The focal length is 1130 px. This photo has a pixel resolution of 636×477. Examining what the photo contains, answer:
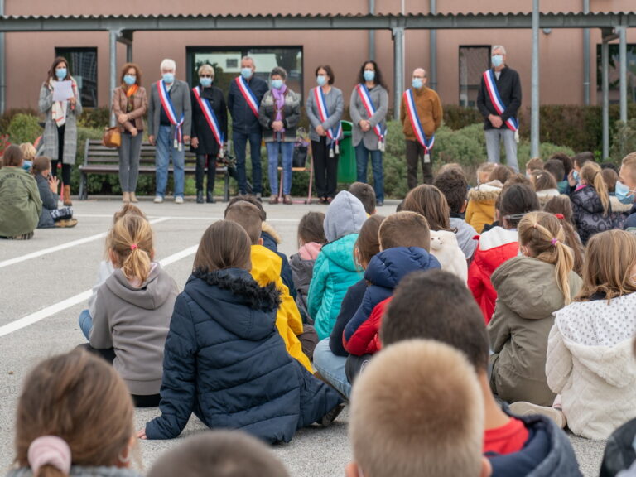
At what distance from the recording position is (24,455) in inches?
102

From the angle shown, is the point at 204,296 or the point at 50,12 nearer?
the point at 204,296

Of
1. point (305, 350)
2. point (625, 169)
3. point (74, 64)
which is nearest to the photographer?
point (305, 350)

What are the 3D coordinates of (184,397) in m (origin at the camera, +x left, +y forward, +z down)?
(0.66, 5.54, 0.79)

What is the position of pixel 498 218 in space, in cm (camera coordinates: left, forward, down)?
(-130, 808, -15)

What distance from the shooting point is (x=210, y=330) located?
546 centimetres

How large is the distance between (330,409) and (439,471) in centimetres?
372

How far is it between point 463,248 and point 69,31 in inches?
848

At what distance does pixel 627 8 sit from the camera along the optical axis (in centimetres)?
2956

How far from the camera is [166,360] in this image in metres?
5.55

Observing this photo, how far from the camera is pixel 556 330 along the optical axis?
5559 millimetres

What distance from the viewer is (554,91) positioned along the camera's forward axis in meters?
29.2

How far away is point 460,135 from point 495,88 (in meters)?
3.01

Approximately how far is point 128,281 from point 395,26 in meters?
18.1

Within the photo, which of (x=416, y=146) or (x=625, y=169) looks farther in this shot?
(x=416, y=146)

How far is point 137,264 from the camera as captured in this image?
20.3 feet

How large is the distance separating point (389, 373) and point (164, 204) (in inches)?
644

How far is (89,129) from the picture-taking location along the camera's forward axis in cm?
2189

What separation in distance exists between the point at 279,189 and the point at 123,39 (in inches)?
287

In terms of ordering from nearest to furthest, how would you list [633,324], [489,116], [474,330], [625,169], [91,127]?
[474,330], [633,324], [625,169], [489,116], [91,127]

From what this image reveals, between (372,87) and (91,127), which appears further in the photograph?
(91,127)

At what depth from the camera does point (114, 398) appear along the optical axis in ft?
8.46

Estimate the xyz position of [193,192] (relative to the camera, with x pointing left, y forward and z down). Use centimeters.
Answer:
(237, 2138, -87)
